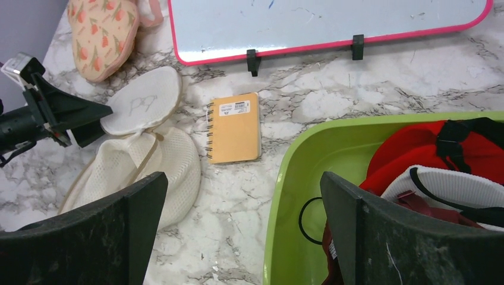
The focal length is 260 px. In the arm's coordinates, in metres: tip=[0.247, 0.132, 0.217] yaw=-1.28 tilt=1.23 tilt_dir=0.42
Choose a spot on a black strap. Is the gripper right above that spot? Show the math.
Black strap: at (308, 237)
Where the gripper would land: (300, 203)
Gap right in the image ~ 0.004 m
Gap up in the image ~ -0.039 m
Image right, in the arm's axes = (cos(yaw), sin(yaw)) = (cos(-1.28), sin(-1.28)) = (0.287, -0.958)
Image up, in the arm's axes = (-sin(yaw), cos(yaw)) = (0.958, 0.287)
Move = gap right * image right + gap up * image up = 0.004 * (0.287, -0.958) + (-0.039) * (0.958, 0.287) = (-0.036, -0.015) m
New position = tip + move = (0.247, 0.132) + (-0.036, -0.015) = (0.211, 0.117) m
Distance to move = sqrt((-0.036)**2 + (-0.015)**2) = 0.039 m
Lined up (within 0.02 m)? 0.039 >= 0.02, so no
